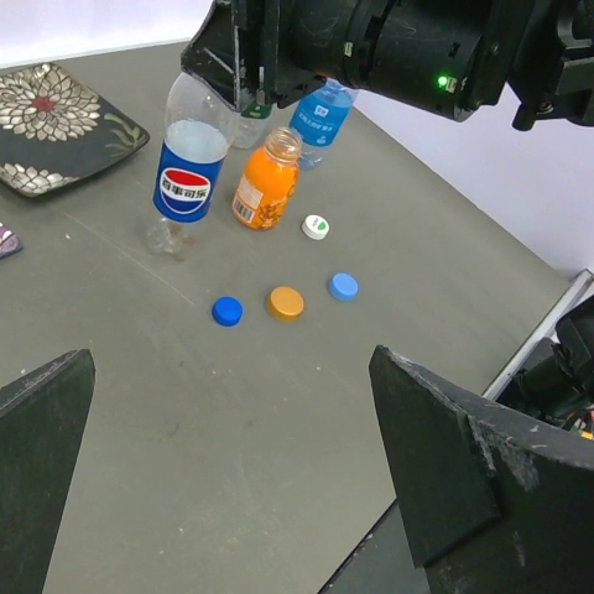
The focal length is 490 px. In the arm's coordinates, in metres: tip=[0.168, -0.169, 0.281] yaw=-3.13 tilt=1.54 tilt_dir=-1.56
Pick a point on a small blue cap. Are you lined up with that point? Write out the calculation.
Small blue cap: pixel (342, 285)
Where the gripper would land if lowered vertically: (135, 544)
Error right in the picture ≈ 0.201 m
Error up in the picture ≈ 0.286 m
Picture right, in the arm's axes = (cos(yaw), sin(yaw)) = (cos(-3.13), sin(-3.13)) = (-1.000, -0.012)
Picture up, in the arm's axes = (-sin(yaw), cos(yaw)) = (0.012, -1.000)
Move = error right * picture right + error up * picture up = 0.201 * (-1.000, -0.012) + 0.286 * (0.012, -1.000) = (-0.198, -0.288) m
New position = tip + move = (0.168, -0.169) + (-0.198, -0.288) = (-0.030, -0.457) m
Length of the move = sqrt((-0.198)^2 + (-0.288)^2) = 0.349 m
Lined up (within 0.02 m)? 0.349 >= 0.02, so no
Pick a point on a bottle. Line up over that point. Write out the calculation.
Bottle: pixel (267, 182)
Where the gripper would land if lowered vertically: (135, 544)
Error right in the picture ≈ 0.091 m
Error up in the picture ≈ 0.354 m
Picture right, in the arm's axes = (cos(yaw), sin(yaw)) = (cos(-3.13), sin(-3.13)) = (-1.000, -0.012)
Picture up, in the arm's axes = (-sin(yaw), cos(yaw)) = (0.012, -1.000)
Move = error right * picture right + error up * picture up = 0.091 * (-1.000, -0.012) + 0.354 * (0.012, -1.000) = (-0.087, -0.355) m
New position = tip + move = (0.168, -0.169) + (-0.087, -0.355) = (0.081, -0.524) m
Length of the move = sqrt((-0.087)^2 + (-0.355)^2) = 0.366 m
Already lined up (within 0.02 m)? 0.366 >= 0.02, so no
